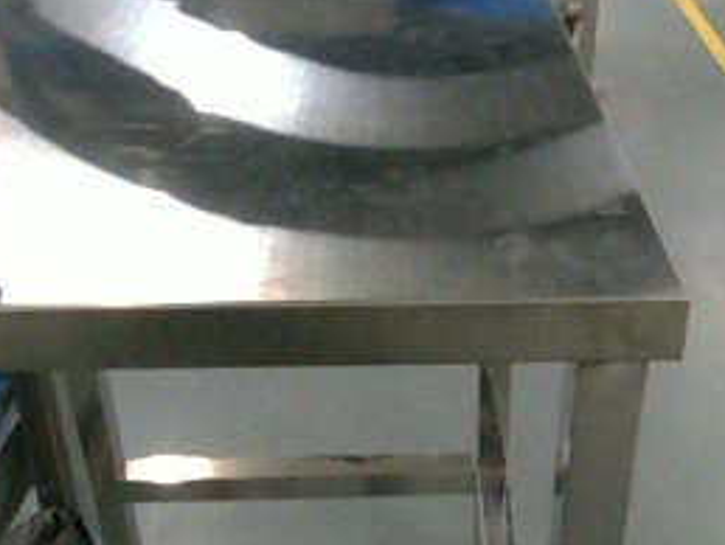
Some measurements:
In this image, the depth of point [546, 21] is roughly 0.966 meters.
The distance from the camera to point [524, 136] is 0.744 meters.
Point [290, 175] is at a depth of 0.695 meters.
From the viewpoint of this photo, point [276, 82] is 0.843 meters away.
Measured from the camera, point [369, 181] is 0.683 meters away.
Looking through the camera, point [164, 231] is about 0.630 meters away.
